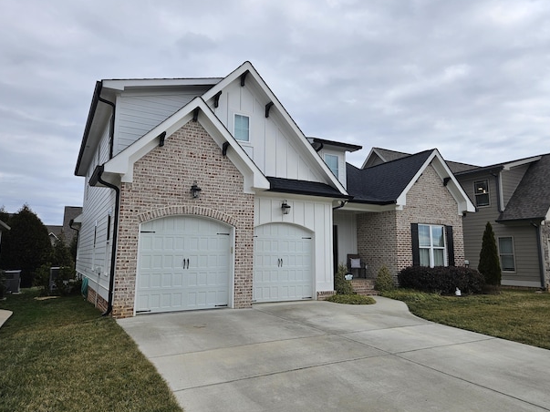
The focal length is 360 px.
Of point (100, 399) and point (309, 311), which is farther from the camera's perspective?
point (309, 311)

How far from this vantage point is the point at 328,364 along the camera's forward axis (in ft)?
17.4

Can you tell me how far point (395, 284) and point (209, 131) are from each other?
9.44 meters

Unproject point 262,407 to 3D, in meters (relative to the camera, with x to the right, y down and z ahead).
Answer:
(-0.14, 2.18, 3.84)

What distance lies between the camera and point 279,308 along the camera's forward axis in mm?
10202

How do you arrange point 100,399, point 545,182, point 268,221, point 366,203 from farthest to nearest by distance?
point 545,182, point 366,203, point 268,221, point 100,399

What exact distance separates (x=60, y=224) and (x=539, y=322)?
6736 cm

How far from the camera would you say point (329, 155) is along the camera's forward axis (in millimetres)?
15066

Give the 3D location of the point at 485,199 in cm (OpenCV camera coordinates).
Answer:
(1120, -36, 1867)

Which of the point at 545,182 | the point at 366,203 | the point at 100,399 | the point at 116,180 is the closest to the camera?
the point at 100,399

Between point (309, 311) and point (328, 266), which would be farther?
point (328, 266)

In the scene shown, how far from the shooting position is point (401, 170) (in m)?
16.1

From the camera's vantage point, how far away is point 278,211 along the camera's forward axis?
11492mm

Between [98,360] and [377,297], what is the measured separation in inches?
394

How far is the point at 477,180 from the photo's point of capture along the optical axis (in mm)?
19138

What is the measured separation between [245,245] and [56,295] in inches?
401

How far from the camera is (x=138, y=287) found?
8877 mm

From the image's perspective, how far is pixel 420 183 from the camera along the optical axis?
50.5ft

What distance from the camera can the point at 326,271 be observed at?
482 inches

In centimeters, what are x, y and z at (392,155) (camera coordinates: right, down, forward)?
(793, -341, 2376)

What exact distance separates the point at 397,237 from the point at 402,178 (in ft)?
9.13

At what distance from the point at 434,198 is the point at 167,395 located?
47.6 feet
